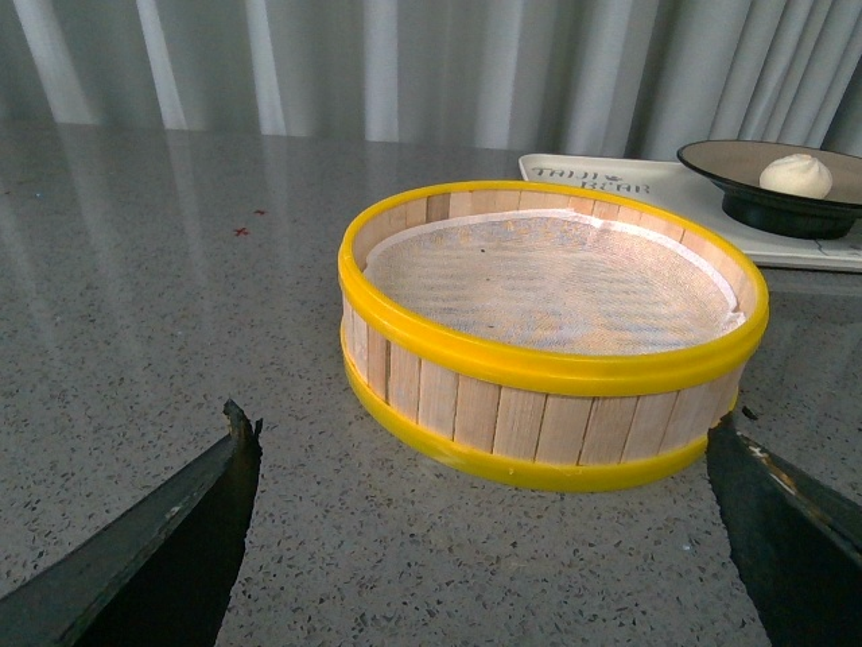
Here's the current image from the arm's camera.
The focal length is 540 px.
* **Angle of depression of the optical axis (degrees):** 32 deg
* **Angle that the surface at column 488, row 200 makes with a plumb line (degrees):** 1 deg
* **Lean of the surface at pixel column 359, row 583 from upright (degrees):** 90 deg
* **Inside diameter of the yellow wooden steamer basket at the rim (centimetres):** 21.0 centimetres
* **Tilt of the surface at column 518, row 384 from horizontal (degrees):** 83 deg
